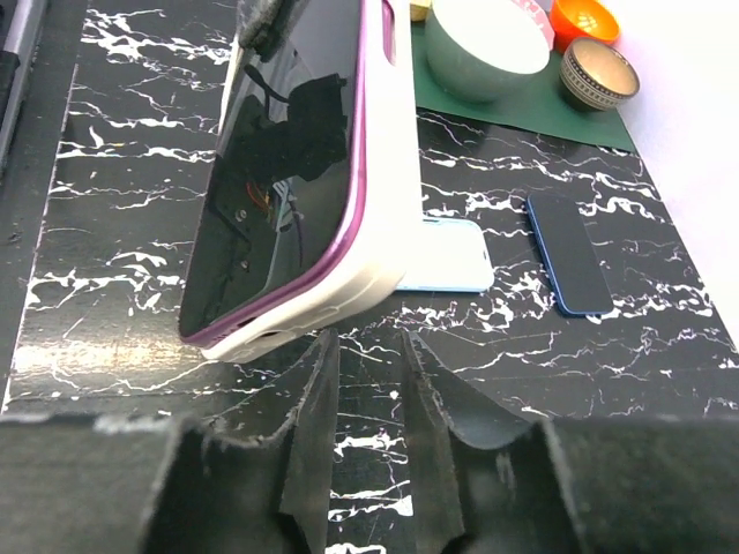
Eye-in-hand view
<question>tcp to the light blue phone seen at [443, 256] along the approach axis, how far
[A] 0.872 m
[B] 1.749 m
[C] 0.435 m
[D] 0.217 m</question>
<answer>[D] 0.217 m</answer>
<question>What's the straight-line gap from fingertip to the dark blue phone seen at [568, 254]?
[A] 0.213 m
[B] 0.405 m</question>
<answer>[B] 0.405 m</answer>
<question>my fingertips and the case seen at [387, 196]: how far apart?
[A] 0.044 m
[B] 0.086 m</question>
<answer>[B] 0.086 m</answer>
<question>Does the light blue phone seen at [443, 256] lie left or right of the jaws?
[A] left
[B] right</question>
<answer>[B] right</answer>
